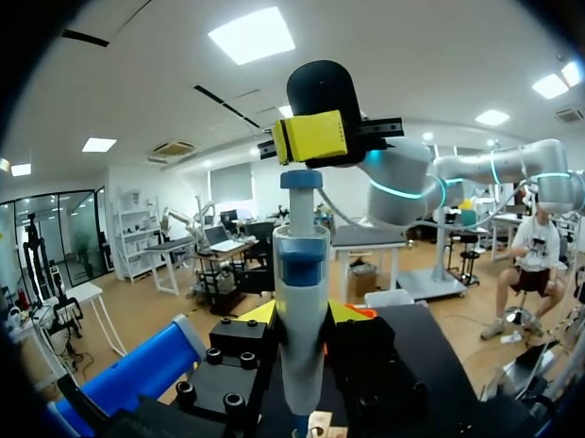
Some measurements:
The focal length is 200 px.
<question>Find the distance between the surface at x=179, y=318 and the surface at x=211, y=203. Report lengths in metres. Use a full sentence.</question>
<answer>The actual distance between the surface at x=179, y=318 and the surface at x=211, y=203 is close to 3.45 m.</answer>
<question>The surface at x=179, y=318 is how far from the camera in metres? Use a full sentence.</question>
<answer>The distance from the camera to the surface at x=179, y=318 comes out to 0.24 m.</answer>
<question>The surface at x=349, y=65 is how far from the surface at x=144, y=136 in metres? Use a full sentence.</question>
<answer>The surface at x=144, y=136 and the surface at x=349, y=65 sit about 3.21 m from each other.</answer>
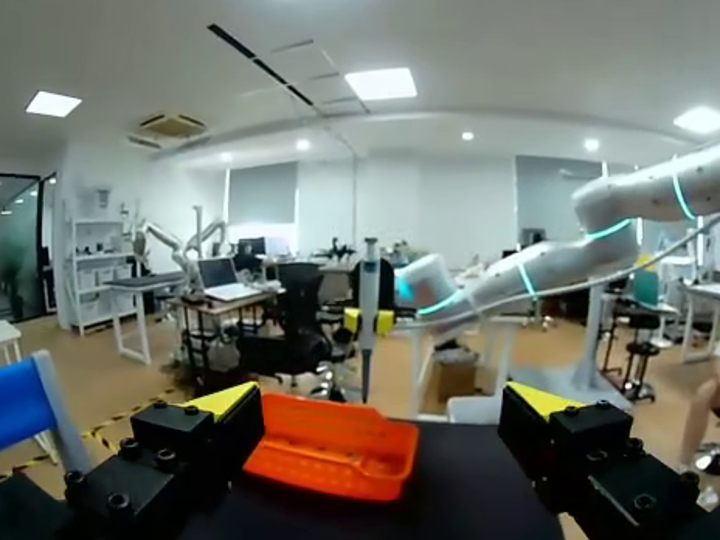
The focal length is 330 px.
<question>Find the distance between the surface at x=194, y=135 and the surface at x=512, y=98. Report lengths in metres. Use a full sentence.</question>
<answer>The actual distance between the surface at x=194, y=135 and the surface at x=512, y=98 is close to 4.08 m.</answer>
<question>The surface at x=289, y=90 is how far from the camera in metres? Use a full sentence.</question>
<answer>The distance from the camera to the surface at x=289, y=90 comes out to 2.91 m.</answer>
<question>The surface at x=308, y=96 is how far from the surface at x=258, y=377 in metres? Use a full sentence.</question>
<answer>The surface at x=258, y=377 and the surface at x=308, y=96 sit about 2.78 m from each other.</answer>
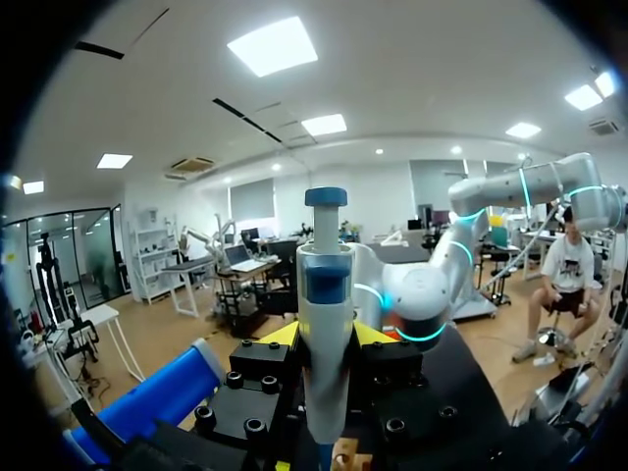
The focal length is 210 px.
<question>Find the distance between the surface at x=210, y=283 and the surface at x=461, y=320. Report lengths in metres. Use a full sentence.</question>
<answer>The actual distance between the surface at x=210, y=283 and the surface at x=461, y=320 is close to 4.90 m.</answer>
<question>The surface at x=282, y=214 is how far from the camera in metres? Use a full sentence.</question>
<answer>The distance from the camera to the surface at x=282, y=214 comes out to 5.60 m.</answer>
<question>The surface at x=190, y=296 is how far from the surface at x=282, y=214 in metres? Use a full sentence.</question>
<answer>The surface at x=282, y=214 and the surface at x=190, y=296 sit about 3.54 m from each other.</answer>
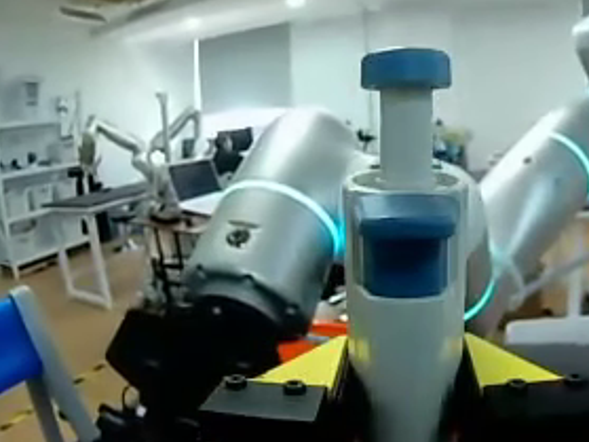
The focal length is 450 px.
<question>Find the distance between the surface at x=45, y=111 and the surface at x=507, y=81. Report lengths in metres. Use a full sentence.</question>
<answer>The actual distance between the surface at x=45, y=111 and the surface at x=507, y=81 is close to 5.27 m.</answer>
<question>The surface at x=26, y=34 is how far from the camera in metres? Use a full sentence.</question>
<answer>The distance from the camera to the surface at x=26, y=34 comes out to 4.01 m.</answer>
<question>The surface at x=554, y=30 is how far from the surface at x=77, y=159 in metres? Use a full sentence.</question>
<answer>The surface at x=77, y=159 and the surface at x=554, y=30 sit about 5.73 m from each other.</answer>
